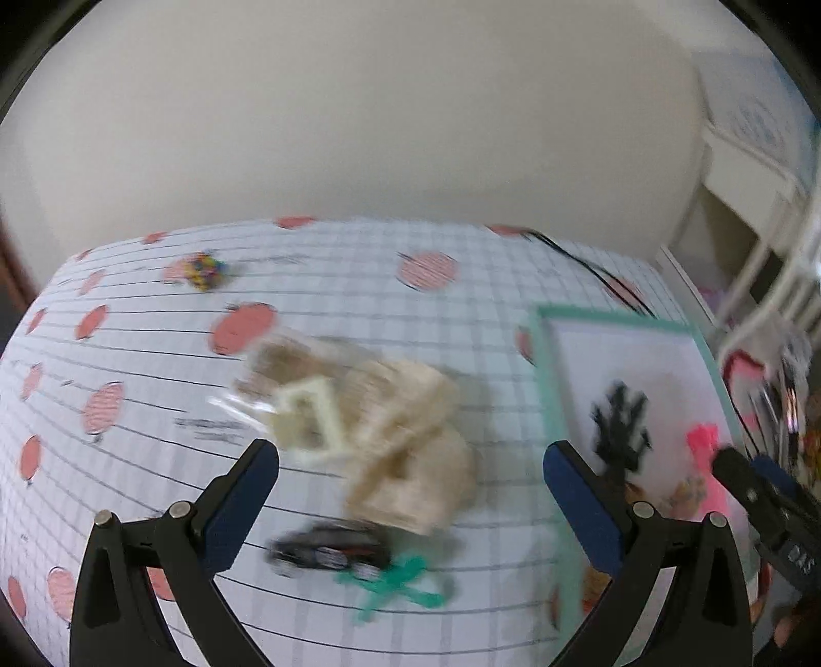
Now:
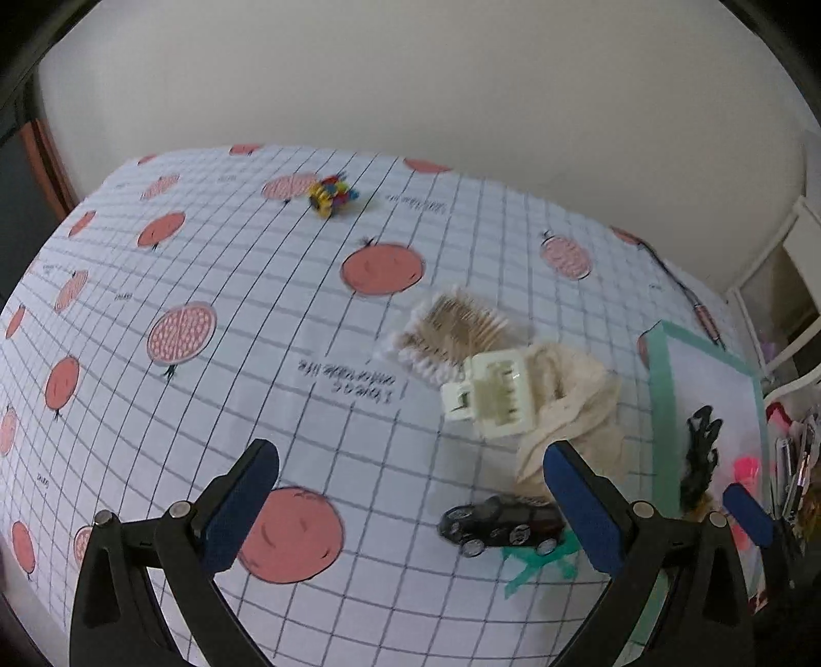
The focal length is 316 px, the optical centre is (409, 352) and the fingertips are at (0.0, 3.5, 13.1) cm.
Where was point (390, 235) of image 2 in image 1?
[252, 296]
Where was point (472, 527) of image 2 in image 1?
[279, 549]
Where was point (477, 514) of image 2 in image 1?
[286, 537]
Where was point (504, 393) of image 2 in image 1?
[312, 422]
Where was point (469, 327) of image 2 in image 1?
[288, 367]
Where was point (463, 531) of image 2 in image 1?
[275, 553]
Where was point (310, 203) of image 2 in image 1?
[192, 282]
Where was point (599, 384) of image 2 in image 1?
[416, 395]
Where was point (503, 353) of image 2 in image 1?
[306, 385]
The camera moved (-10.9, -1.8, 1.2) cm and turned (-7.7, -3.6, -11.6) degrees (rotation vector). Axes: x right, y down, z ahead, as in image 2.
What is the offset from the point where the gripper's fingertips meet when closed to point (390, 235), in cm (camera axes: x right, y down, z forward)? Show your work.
In image 1: (252, 296)
Lens distortion: too large to triangulate
Depth: about 28.2 cm
Right of the camera: about -1.8 cm
Down from the camera: about -11.0 cm
Offset = (right, down, depth) - fingertips = (-1.8, -11.0, 28.2) - (0.0, 3.5, 13.1) = (-1.8, -14.5, 15.1) cm
Between the fingers? no
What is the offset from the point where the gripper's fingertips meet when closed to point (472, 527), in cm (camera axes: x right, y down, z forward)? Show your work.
In image 1: (279, 549)
Lens distortion: too large to triangulate
Depth: about 14.0 cm
Right of the camera: about 3.2 cm
Down from the camera: about 8.8 cm
Offset = (right, down, depth) - fingertips = (3.2, 8.8, 14.0) - (0.0, 3.5, 13.1) = (3.2, 5.3, 0.9) cm
Between the fingers? no
